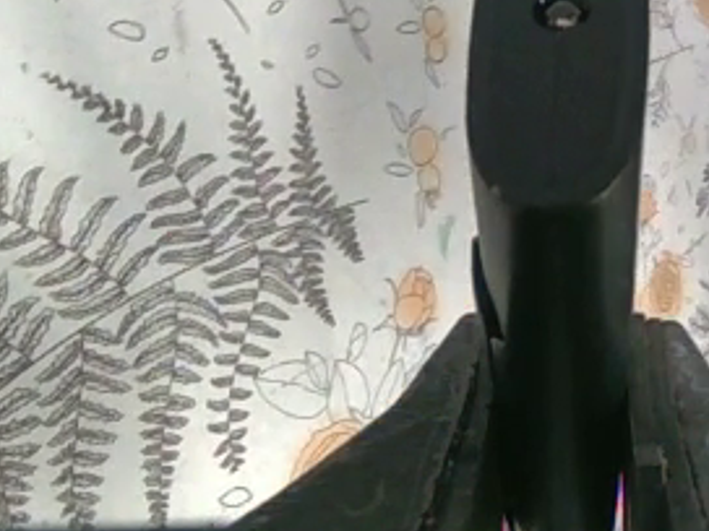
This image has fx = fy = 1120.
(1) The spot at (x=616, y=422) — depth? Tell me briefly.
Solution: Roughly 10.8 centimeters.
(2) Give me the depth of the spot at (x=235, y=303). Tell me briefly.
Solution: Looks like 27.5 centimeters.
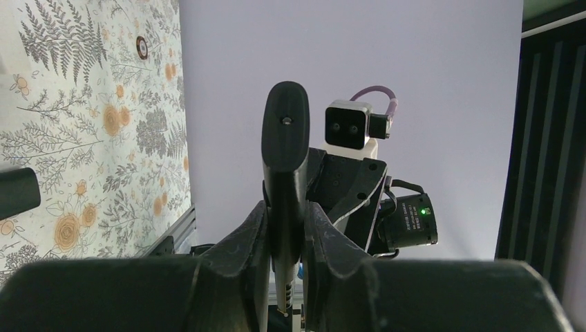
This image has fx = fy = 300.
(3) The spot at (x=252, y=147) — depth? Tell me briefly.
Solution: Roughly 85.2 centimeters.
(4) Give me the depth of the spot at (x=245, y=46). Tell me briefly.
Solution: Looks like 80.7 centimeters.
